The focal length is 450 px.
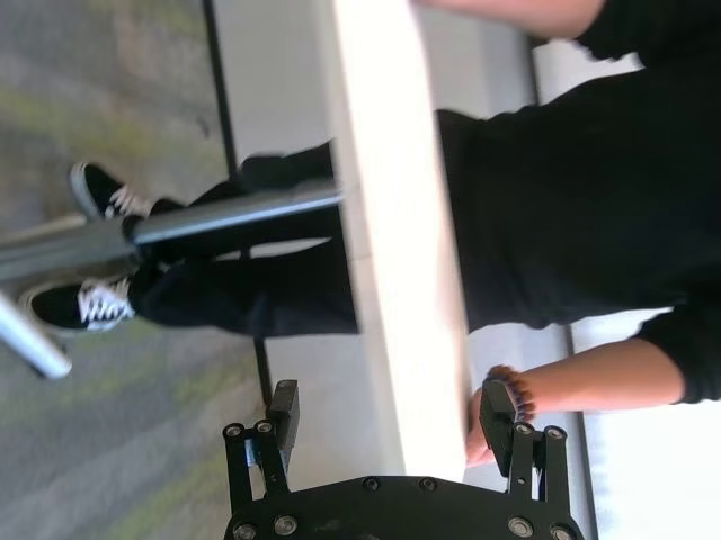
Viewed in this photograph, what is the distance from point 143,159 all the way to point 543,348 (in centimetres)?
119.5

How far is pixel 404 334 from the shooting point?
296 mm

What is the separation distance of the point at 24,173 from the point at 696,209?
1.107 metres

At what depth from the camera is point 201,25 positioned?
1475 mm

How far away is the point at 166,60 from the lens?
1288 mm

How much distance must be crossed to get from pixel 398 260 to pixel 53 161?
0.928 metres

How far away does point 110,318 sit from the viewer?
89.4 centimetres

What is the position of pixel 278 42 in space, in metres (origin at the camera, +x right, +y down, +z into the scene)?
(-0.266, -0.751, 1.437)

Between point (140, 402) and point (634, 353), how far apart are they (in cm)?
101.3

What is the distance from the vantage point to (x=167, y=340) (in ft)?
3.765

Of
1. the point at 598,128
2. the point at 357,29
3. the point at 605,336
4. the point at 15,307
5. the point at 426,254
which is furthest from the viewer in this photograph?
the point at 605,336

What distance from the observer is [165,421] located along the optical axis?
110.3 cm

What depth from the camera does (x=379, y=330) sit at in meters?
0.260

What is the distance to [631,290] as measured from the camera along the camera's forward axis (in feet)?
1.967

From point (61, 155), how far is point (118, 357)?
454mm

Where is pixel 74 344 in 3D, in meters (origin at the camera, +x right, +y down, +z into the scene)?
(-0.588, 0.149, 0.907)

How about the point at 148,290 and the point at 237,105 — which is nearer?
the point at 148,290

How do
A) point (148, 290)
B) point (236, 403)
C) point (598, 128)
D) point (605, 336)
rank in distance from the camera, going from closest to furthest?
point (598, 128)
point (148, 290)
point (605, 336)
point (236, 403)

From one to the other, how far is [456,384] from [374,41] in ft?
1.116

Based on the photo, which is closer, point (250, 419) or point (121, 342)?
point (121, 342)

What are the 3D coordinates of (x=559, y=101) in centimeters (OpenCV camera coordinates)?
(28.9, -24.8, 64.1)

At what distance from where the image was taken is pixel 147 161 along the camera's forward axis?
3.813 feet

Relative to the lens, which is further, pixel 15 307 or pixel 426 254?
pixel 15 307
